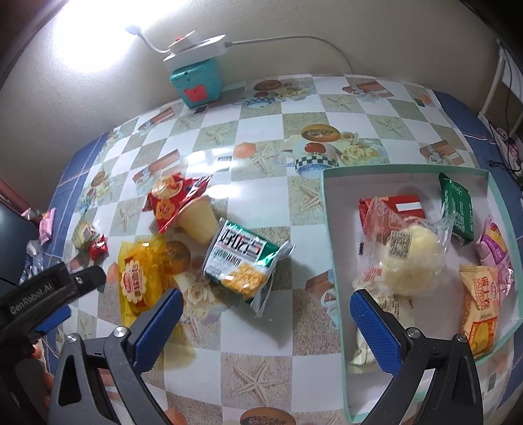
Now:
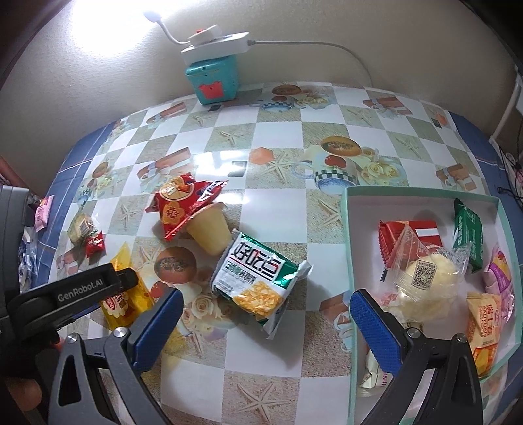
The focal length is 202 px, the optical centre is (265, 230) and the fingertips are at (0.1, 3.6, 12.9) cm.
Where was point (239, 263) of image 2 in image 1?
[226, 248]
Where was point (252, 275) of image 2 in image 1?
[237, 258]
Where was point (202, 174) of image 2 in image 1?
[191, 172]
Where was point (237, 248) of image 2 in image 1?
[223, 235]
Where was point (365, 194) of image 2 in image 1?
[343, 175]
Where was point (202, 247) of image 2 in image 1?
[193, 238]
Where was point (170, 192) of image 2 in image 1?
[161, 190]
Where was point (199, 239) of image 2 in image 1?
[190, 231]
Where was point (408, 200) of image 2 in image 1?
[388, 177]
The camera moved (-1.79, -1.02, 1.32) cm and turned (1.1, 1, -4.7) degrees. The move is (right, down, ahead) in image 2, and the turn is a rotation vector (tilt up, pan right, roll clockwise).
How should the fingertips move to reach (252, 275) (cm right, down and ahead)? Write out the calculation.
Match in image 1: (237, 258)
Lens distortion: small
With the camera's turn undone = (237, 258) rotated by (-1.1, -1, 4.7) degrees = (231, 259)
Shift in x = 231 - 252 = -21 px
Pixels from centre = 231 - 265 = -34 px
Depth = (focal length * move right - pixels from centre * move ahead) / shift = (202 * (-1.79) - (-34) * 1.32) / (-21) = (-361.58 - (-44.88)) / (-21) = -316.7 / (-21) = 15.1 cm
Right of the camera = (x - centre x) * depth / focal length = (252 - 265) * 15.1 / 202 = -1.0 cm
Down from the camera = (y - centre y) * depth / focal length = (275 - 230) * 15.1 / 202 = 3.4 cm
Offset = (right, down, depth) - fingertips = (-1.0, 3.4, 15.1) - (0.1, 3.6, 12.9) = (-1.1, -0.2, 2.2) cm
Between the fingers? no
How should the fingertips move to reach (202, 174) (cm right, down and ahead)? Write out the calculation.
Match in image 1: (191, 172)
Lens distortion: too large to triangulate
Estimated depth ~ 23.6 cm
Right of the camera ~ -7.9 cm
Down from the camera ~ -7.0 cm
Offset = (right, down, depth) - fingertips = (-7.9, -7.0, 23.6) - (0.1, 3.6, 12.9) = (-8.0, -10.6, 10.7) cm
Between the fingers? no
